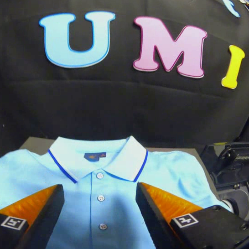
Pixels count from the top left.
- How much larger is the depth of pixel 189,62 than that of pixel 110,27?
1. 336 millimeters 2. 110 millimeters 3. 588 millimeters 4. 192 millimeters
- 2. 110 millimeters
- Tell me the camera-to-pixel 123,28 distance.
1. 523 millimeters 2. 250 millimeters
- 1. 523 millimeters
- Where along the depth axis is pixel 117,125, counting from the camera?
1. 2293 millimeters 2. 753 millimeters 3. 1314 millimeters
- 2. 753 millimeters
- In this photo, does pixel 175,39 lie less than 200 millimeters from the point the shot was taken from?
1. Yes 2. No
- 2. No
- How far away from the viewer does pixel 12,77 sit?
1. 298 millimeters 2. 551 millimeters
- 2. 551 millimeters
